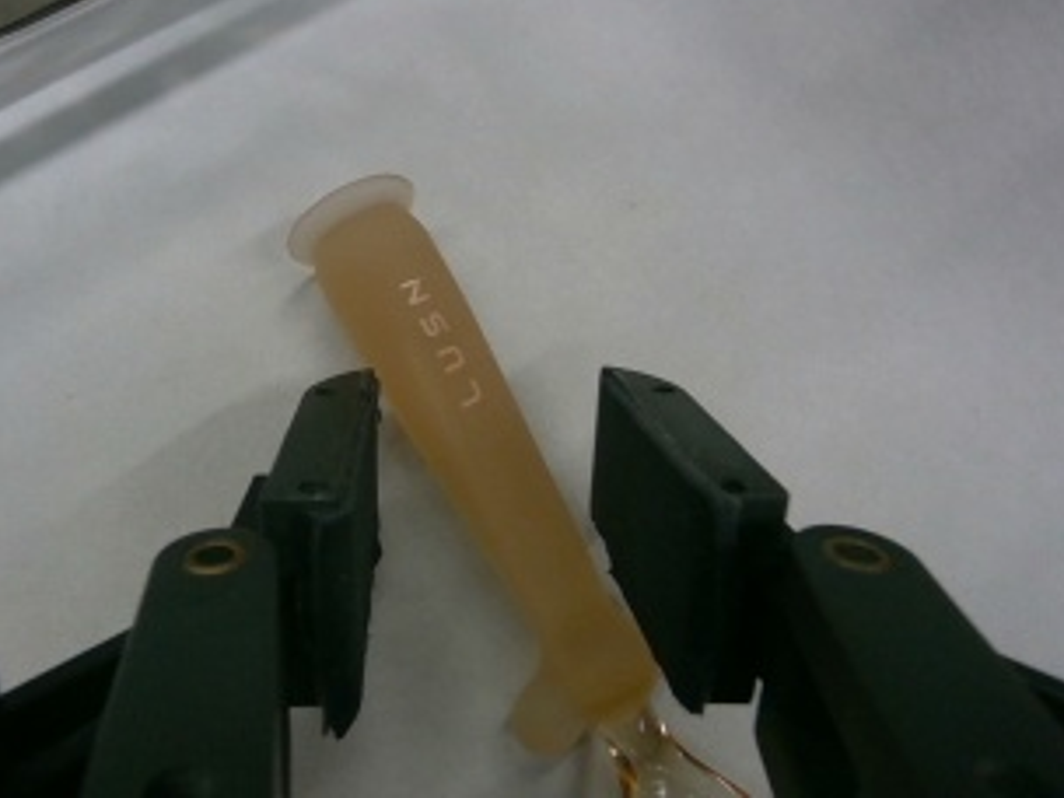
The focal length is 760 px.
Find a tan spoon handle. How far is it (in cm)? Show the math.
Position in the image: (467, 432)
Edges: (343, 187), (598, 721)
Size in pixels = √((598 - 343)² + (721 - 187)²) = 592 px
Actual size ≈ 8.8 cm
Distance = focal length × actual size / size in pixels = 760 × 8.8 / 592 = 11.3 cm
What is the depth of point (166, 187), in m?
0.125
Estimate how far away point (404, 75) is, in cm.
13.8
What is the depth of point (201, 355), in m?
0.116
